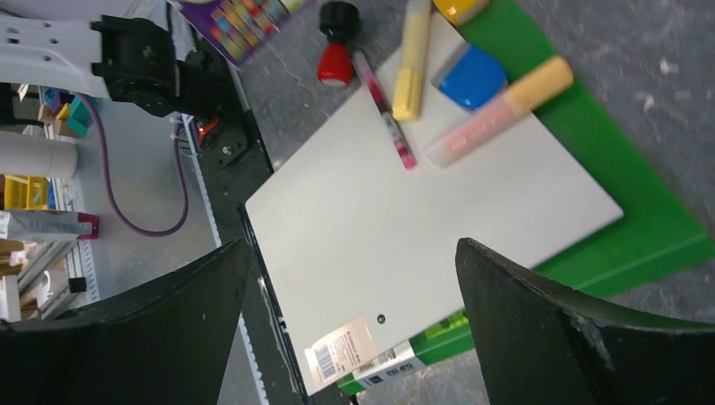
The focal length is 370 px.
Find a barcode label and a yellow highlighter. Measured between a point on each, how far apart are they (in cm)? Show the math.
Barcode label: pixel (326, 364), depth ≈ 34.4 cm
Yellow highlighter: pixel (416, 31), depth ≈ 33.1 cm
Gap across the image ≈ 32.0 cm
Depth gap = 34.4 - 33.1 = 1.3 cm
Distance = sqrt(gap across the image^2 + depth gap^2) = sqrt(32.0^2 + 1.3^2) = 32.0 cm
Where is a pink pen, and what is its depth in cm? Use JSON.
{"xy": [368, 79], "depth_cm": 36.2}
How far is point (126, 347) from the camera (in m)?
0.069
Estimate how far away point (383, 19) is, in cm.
37.2
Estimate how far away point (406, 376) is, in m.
0.337
